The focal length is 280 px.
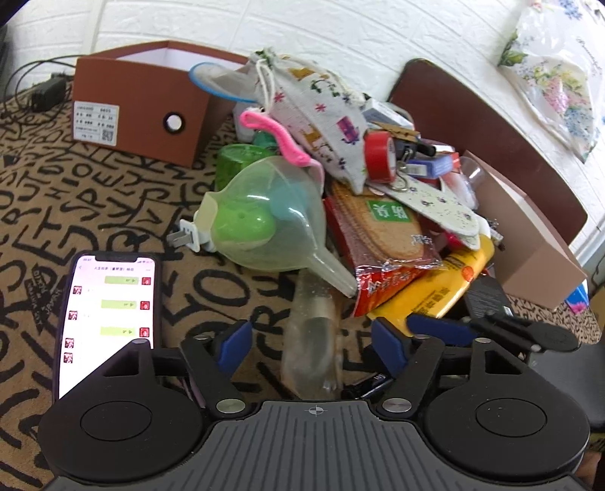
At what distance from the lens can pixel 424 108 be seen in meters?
0.483

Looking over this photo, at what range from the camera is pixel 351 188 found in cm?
23.0

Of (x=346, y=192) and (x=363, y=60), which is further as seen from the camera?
(x=363, y=60)

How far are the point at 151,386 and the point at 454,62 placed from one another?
25.58 inches

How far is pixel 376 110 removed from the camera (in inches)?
14.09

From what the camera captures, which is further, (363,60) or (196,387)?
(363,60)

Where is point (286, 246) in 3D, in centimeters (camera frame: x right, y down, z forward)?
(-1.7, -0.6, 18.4)

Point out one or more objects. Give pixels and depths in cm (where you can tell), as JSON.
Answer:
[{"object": "printed cloth drawstring pouch", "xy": [313, 110], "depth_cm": 19.6}, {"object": "clear plastic tube", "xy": [311, 340]}, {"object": "red tape roll", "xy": [380, 155], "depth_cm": 22.1}, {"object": "open rust-brown cardboard box", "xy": [139, 110], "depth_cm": 22.6}, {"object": "letter-print brown tablecloth", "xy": [94, 196], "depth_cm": 19.7}, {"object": "lit smartphone", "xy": [110, 313], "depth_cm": 13.9}]

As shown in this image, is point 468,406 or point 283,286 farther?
point 283,286

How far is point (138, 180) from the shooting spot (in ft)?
0.780

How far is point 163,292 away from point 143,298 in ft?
0.056

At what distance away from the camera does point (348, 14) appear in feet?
1.209

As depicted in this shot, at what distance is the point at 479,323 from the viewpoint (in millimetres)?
174

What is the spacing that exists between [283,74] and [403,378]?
0.710 feet

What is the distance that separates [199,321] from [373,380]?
125mm

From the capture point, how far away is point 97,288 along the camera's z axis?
145 millimetres

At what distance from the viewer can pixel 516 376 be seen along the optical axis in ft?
0.201

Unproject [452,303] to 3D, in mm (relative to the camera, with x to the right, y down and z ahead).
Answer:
(127, 43, 234)
